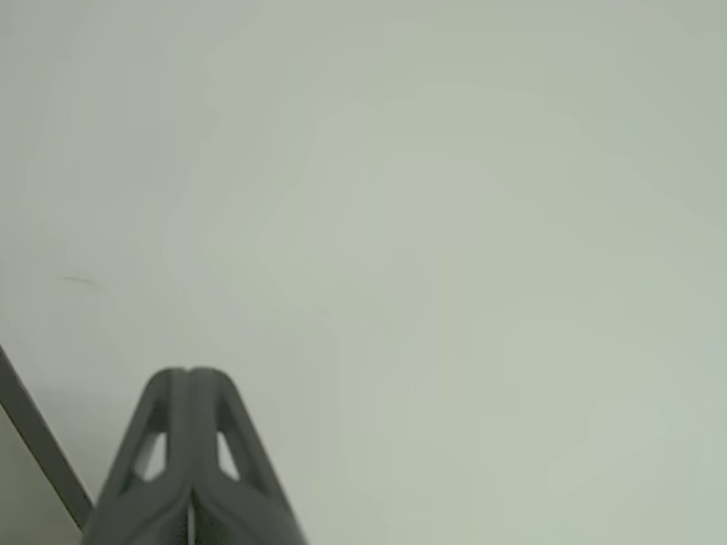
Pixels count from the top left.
Checking: how far is pixel 532,169 from my camera right now? ~30.6 inches
Which one's further back, pixel 91,370 or pixel 518,12? Pixel 91,370
Along the viewing direction, how far away is pixel 656,184? ~31.4 inches
If I'm looking through this camera, how far away is pixel 633,359? ~35.2 inches
Depth reading at pixel 495,38? ~28.1 inches
